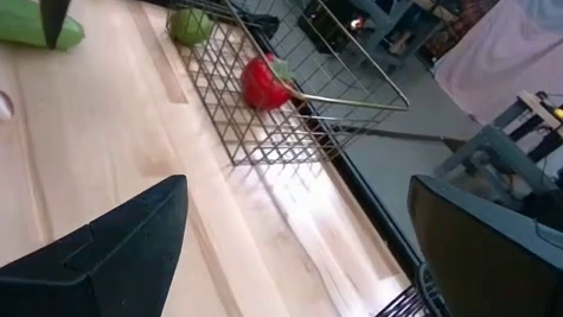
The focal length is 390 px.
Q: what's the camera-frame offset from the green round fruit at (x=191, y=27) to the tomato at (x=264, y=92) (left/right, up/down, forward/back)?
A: Right by 3.8 inches, down by 3.4 inches, back by 0.9 inches.
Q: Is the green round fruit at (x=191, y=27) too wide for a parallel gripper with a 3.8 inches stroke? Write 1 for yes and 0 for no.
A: 0
